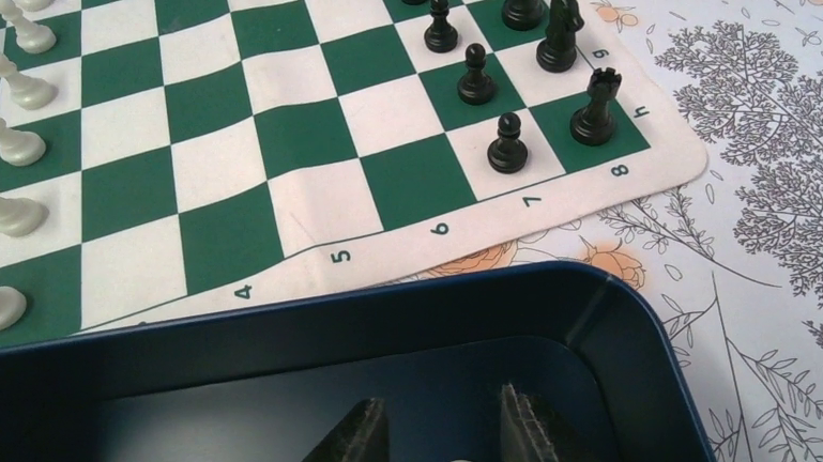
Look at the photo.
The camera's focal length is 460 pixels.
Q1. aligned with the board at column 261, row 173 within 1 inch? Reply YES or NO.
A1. NO.

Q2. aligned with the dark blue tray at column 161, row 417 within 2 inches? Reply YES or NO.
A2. NO.

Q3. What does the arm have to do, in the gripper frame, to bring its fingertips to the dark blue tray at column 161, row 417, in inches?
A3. Left 3.6 inches / down 1.3 inches / forward 1.3 inches.

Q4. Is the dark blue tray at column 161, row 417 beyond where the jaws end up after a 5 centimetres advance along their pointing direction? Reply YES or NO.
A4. NO.

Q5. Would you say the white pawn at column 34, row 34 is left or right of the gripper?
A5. Left.

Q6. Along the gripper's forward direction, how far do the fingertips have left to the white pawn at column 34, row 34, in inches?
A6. 6.7 inches.

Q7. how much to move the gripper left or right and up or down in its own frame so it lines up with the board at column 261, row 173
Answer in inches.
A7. Left 3.1 inches / up 0.9 inches.

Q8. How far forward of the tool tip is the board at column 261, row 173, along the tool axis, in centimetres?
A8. 10.8 centimetres.

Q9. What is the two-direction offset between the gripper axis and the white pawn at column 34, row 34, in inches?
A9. Left 8.1 inches / up 3.0 inches.

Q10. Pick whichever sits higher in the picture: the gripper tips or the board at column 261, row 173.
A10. The board at column 261, row 173.

